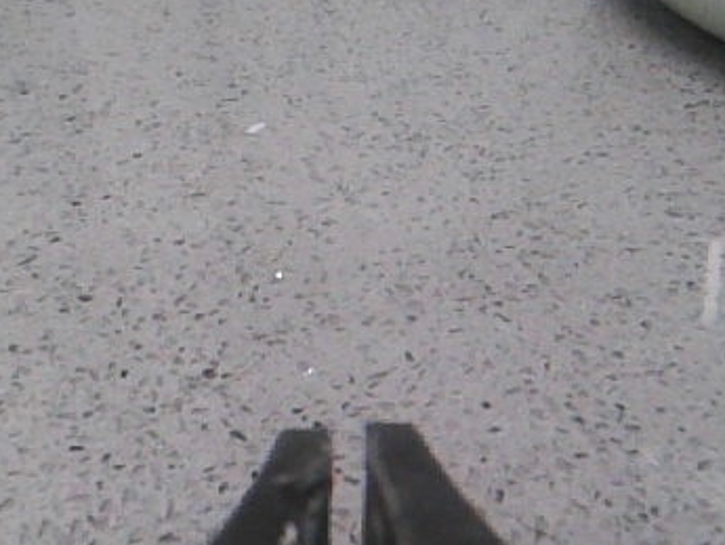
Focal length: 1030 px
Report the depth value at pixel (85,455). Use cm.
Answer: Somewhere near 17.5 cm.
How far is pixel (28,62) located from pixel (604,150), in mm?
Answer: 163 mm or so.
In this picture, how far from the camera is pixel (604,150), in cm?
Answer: It's about 27.0 cm away.
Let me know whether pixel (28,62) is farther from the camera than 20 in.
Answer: no
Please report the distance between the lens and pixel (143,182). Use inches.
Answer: The depth is 9.7 in.
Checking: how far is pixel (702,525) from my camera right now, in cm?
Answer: I'd estimate 17.1 cm.
